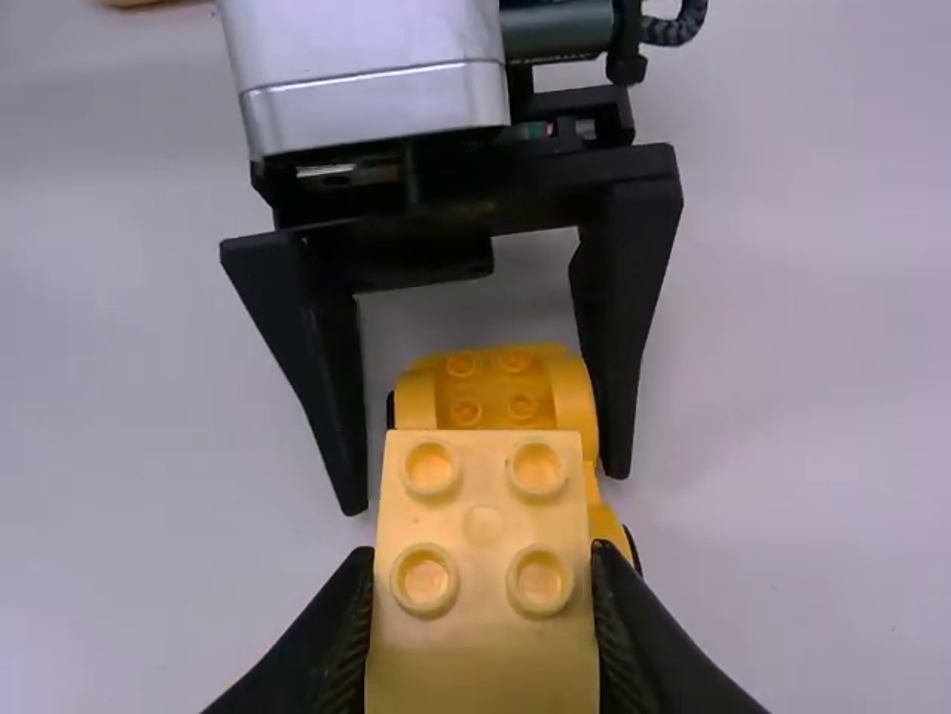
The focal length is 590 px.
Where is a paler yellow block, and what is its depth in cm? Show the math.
Position in the image: (483, 621)
Endpoints: (375, 571), (589, 571)
Span in the image = 589 - 375 = 214 px
Actual span: about 3.1 cm
Distance = focal length * actual span / span in the image = 590 * 3.1 / 214 = 8.5 cm
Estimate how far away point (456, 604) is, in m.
0.082
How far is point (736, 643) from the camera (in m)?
0.153
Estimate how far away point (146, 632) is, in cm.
16.2
